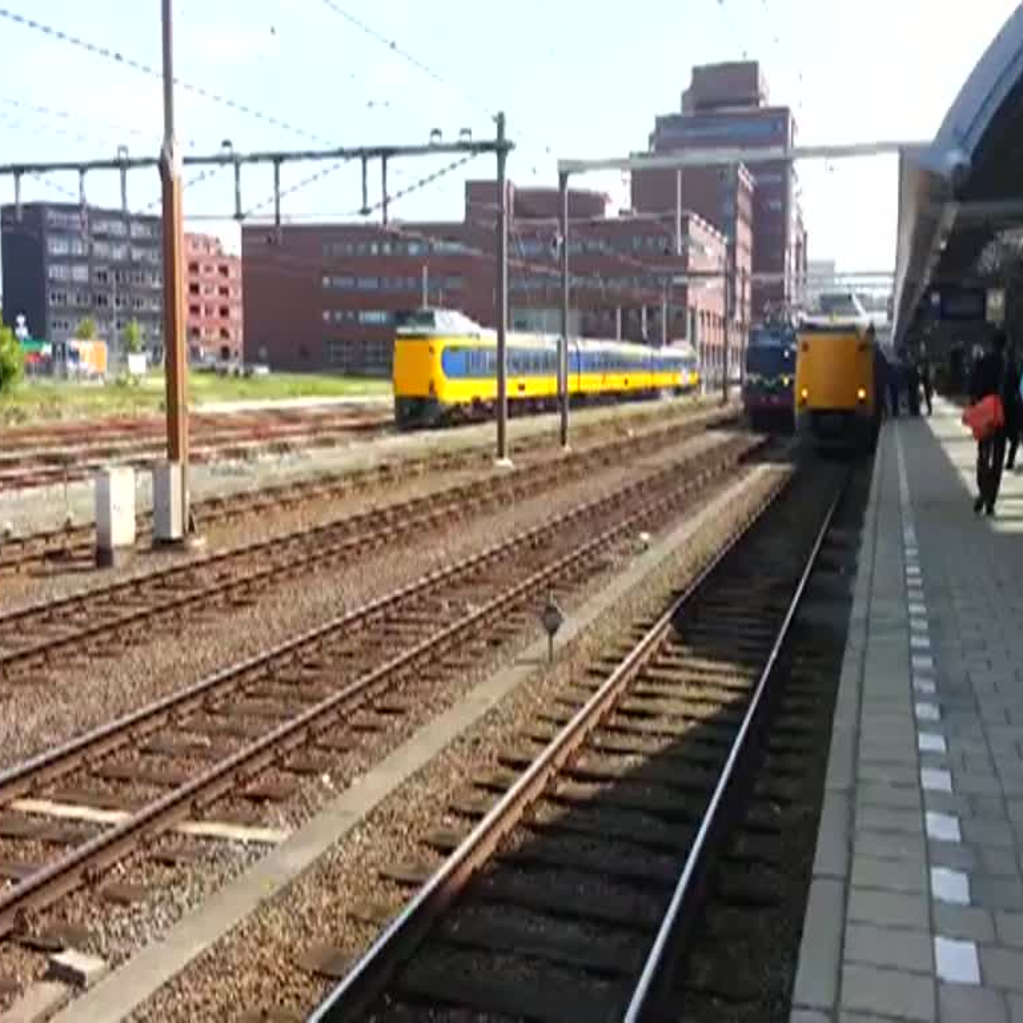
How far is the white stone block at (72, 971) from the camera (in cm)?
450.4
